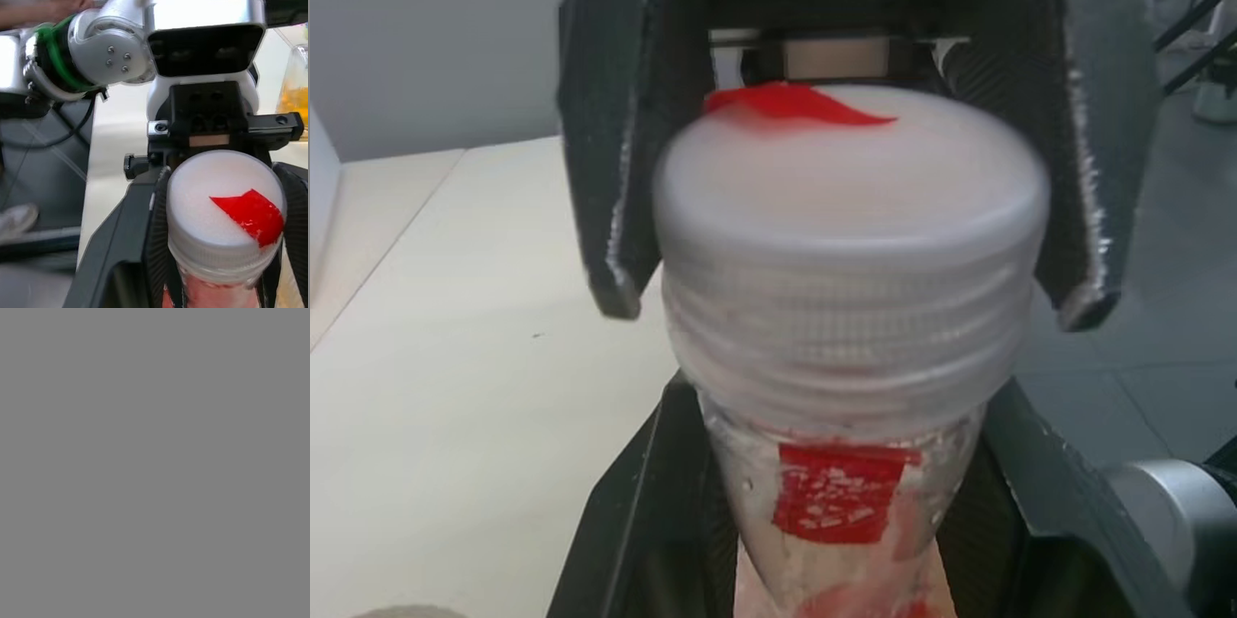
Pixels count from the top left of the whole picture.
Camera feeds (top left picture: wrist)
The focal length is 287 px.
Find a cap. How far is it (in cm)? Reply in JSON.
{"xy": [225, 206], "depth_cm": 8.1}
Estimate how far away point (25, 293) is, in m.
0.366
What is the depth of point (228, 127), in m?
0.129
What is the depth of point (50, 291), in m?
0.393
